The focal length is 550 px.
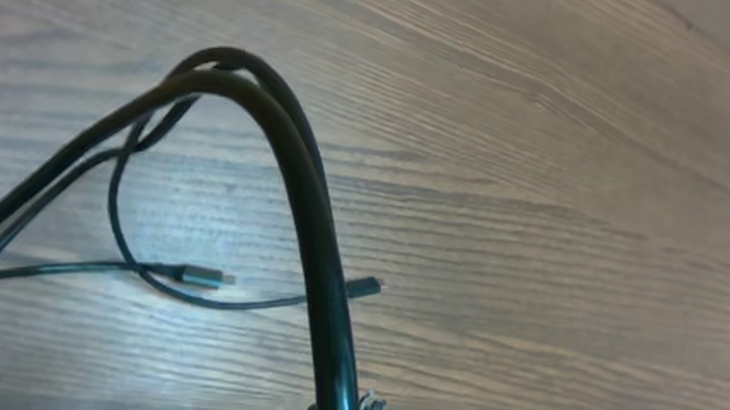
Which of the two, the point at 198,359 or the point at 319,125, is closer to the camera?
the point at 198,359

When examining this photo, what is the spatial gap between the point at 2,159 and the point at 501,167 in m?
0.341

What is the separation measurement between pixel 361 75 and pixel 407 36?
55 millimetres

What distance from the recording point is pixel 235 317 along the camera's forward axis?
0.325m

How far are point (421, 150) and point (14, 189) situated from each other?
26.0 cm

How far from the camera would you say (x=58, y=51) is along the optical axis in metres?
0.303

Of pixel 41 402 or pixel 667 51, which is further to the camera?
pixel 667 51

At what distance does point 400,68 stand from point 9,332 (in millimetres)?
301

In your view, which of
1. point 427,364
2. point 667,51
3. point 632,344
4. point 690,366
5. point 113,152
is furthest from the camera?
point 667,51

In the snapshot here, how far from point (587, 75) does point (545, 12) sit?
0.071 meters

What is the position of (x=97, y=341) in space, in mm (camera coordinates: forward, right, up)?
(287, -142, -72)

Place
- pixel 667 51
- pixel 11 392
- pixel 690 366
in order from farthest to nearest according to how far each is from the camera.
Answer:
pixel 667 51
pixel 690 366
pixel 11 392

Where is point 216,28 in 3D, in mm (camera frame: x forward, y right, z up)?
(351, -92, 110)

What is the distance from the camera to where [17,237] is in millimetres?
277

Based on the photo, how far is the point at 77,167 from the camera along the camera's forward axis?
29.7 centimetres

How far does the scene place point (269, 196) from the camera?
34.9 cm

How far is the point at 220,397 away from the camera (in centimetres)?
31.3

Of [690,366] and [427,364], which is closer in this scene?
[427,364]

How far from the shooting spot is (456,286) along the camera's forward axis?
16.11 inches

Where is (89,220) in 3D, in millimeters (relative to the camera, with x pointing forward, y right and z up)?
(295, -149, -8)

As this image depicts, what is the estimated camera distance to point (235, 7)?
1.178ft

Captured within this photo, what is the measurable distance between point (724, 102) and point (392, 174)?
46.3 centimetres

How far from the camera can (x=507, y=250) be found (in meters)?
0.440
